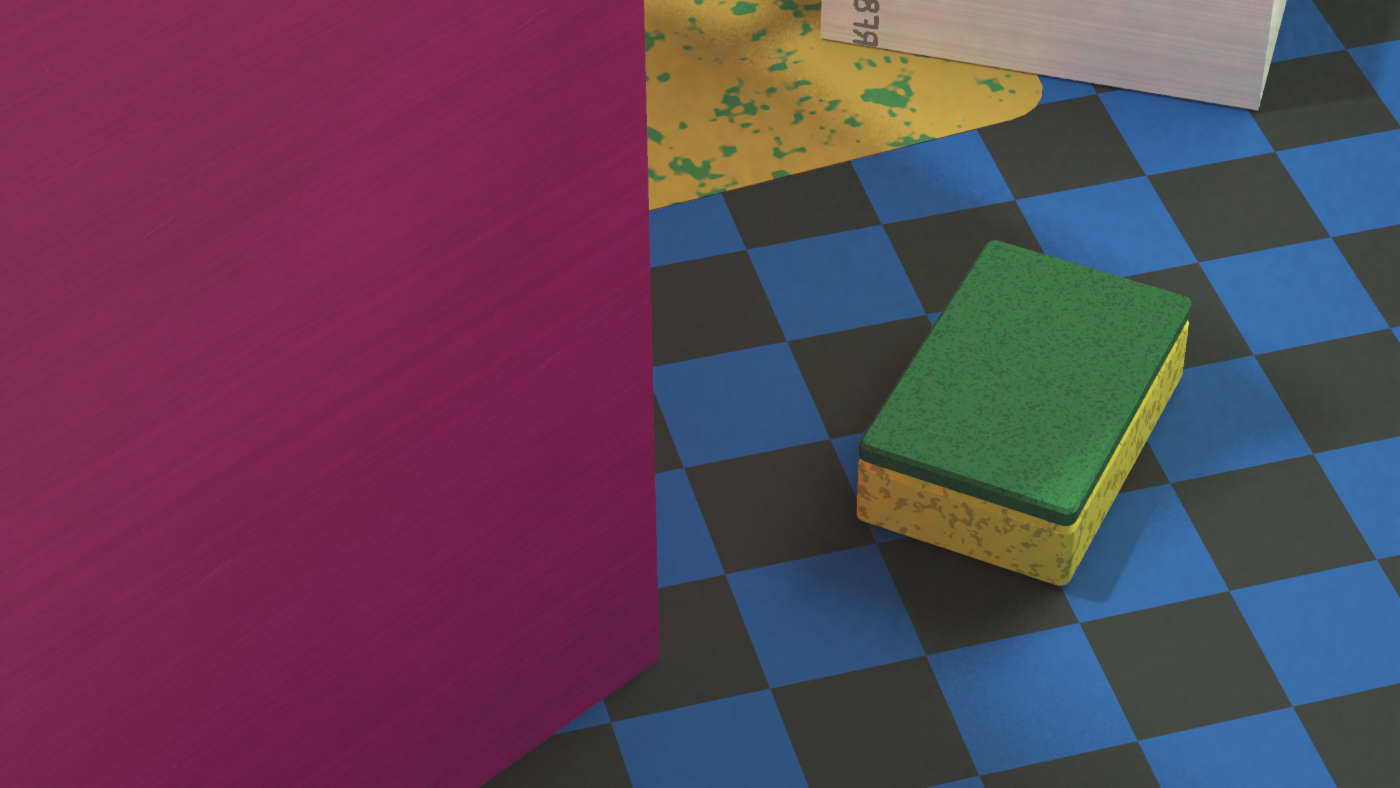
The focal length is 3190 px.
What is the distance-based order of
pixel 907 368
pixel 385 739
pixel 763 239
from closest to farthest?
1. pixel 385 739
2. pixel 907 368
3. pixel 763 239

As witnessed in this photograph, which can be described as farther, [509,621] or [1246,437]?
[1246,437]

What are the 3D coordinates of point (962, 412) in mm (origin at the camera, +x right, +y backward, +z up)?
(65, -790, -5)

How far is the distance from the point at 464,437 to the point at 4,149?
0.515 ft

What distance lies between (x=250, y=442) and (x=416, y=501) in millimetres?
57

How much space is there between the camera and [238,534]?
2.063ft

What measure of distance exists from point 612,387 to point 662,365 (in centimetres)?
14.9

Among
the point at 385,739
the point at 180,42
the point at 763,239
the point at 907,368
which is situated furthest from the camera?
the point at 763,239

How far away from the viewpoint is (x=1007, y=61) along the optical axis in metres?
0.93

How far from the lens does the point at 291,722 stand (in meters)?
0.67

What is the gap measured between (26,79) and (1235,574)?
0.37 meters

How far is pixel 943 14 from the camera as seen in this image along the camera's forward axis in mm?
929

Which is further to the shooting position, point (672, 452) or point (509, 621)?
point (672, 452)

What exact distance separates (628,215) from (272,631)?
11.3 centimetres

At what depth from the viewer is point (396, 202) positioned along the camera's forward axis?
2.008 ft

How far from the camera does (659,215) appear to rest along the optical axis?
0.89 m

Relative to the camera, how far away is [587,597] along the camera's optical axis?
0.73m

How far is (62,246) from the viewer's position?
1.818 ft

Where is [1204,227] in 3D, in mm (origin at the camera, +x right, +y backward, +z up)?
(140, -884, 46)

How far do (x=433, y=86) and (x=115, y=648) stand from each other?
12.6 cm

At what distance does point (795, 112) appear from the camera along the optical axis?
3.027 feet

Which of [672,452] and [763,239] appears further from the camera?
[763,239]

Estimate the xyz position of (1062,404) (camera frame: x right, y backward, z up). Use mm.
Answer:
(90, -792, -3)
